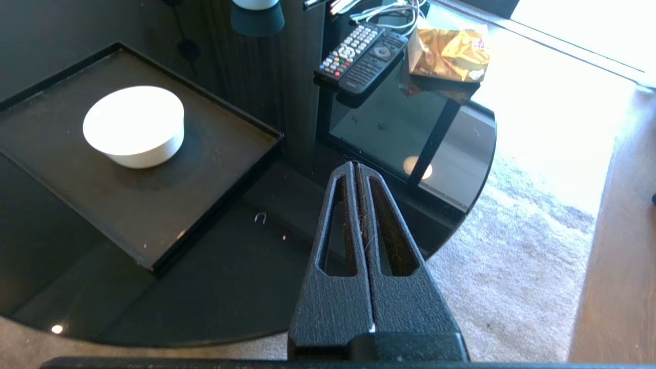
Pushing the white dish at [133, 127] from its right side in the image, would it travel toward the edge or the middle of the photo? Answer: the edge
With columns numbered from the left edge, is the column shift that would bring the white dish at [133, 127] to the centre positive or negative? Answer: positive
